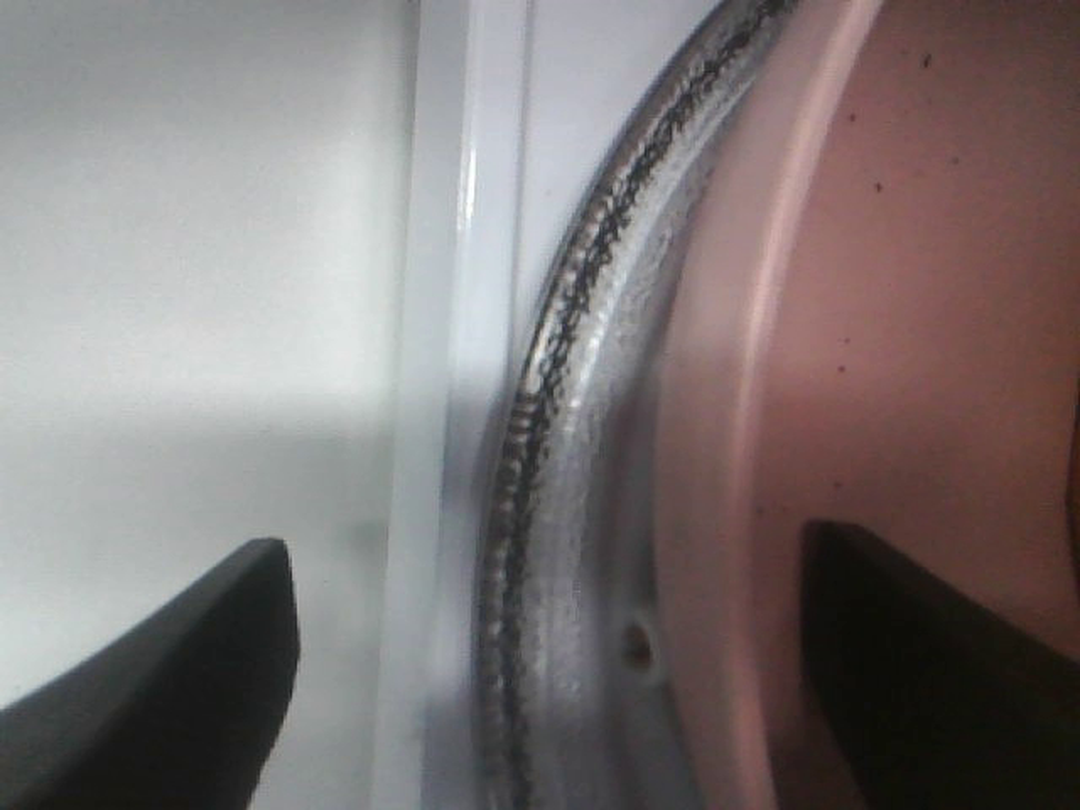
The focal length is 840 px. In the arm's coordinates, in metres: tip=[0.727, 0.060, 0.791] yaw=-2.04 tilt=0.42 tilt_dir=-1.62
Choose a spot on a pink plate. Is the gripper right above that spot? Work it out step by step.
Pink plate: at (912, 338)
Where the gripper would land: (542, 592)
Error right in the picture ≈ 0.057 m
Error up in the picture ≈ 0.035 m
Picture right, in the arm's axes = (cos(yaw), sin(yaw)) = (cos(-2.04), sin(-2.04)) = (-0.452, -0.892)
Picture up, in the arm's axes = (-sin(yaw), cos(yaw)) = (0.892, -0.452)
Move = error right × picture right + error up × picture up = 0.057 × (-0.452, -0.892) + 0.035 × (0.892, -0.452) = (0.005, -0.067) m
New position = tip + move = (0.727, 0.060) + (0.005, -0.067) = (0.732, -0.007) m
Length of the move = √(0.005² + (-0.067)²) = 0.067 m
Lined up (within 0.02 m)? 0.067 ≥ 0.02, so no
